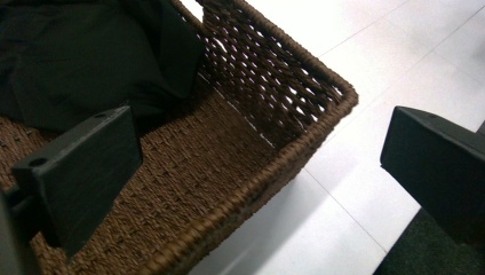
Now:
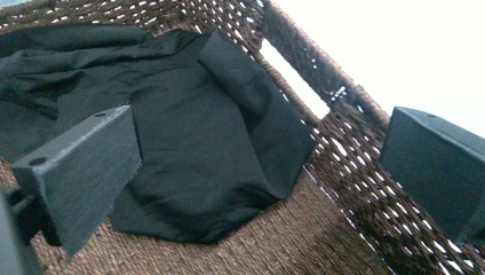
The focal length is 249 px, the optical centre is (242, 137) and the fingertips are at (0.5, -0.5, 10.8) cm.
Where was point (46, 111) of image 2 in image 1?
out of view
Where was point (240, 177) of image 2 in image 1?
[139, 75]
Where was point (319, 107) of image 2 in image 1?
[198, 10]
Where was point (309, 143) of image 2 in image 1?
[199, 48]
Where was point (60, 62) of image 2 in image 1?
out of view
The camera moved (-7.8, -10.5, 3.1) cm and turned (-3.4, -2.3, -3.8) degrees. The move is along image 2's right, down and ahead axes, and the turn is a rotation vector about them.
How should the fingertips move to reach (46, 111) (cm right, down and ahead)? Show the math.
Same point in image 1: out of view, so can't triangulate
Depth by eye ≈ 21.8 cm
Right of the camera ≈ -17.4 cm
Down from the camera ≈ -2.3 cm
Offset = (right, down, depth) − fingertips = (-17.4, -2.3, 21.8) − (0.5, -0.5, 10.8) = (-17.9, -1.8, 11.0) cm
Is that point where the fingertips would close? no
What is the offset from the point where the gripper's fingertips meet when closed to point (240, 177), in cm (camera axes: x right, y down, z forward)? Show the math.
Same point in image 1: (139, 75)
Lens distortion: small
Corrected for the turn = (139, 75) rotated by (3.4, 2.3, 3.8) degrees = (154, 54)
Parallax in y = 54 − 177 = -123 px
Pixels from centre = 54 − 137 = -83 px
Depth = (focal length × move down − pixels from centre × move ahead) / parallax = (249 × (-10.5) − (-83) × 3.1) / (-123) = (-2614.5 − (-257.3)) / (-123) = -2357.2 / (-123) = 19.2 cm
Right of the camera = (x − centre x) × depth / focal length = (240 − 242) × 19.2 / 249 = -0.2 cm
Down from the camera = (y − centre y) × depth / focal length = (177 − 137) × 19.2 / 249 = 3.1 cm
Offset = (right, down, depth) − fingertips = (-0.2, 3.1, 19.2) − (0.5, -0.5, 10.8) = (-0.7, 3.6, 8.4) cm
Is that point where the fingertips would close? no
